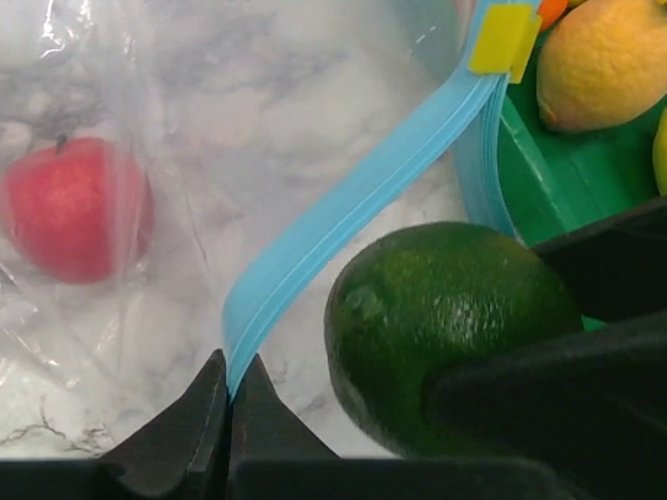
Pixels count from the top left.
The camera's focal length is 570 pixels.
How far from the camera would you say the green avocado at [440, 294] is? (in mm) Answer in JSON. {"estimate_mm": 128}
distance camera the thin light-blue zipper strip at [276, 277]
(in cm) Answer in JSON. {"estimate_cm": 12}
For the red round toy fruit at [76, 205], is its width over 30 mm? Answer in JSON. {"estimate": true}
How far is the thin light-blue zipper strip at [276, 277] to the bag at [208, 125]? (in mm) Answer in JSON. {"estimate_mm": 257}
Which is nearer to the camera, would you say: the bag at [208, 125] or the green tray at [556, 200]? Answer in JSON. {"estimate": "green tray"}
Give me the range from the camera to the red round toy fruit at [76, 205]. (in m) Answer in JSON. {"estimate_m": 0.28}
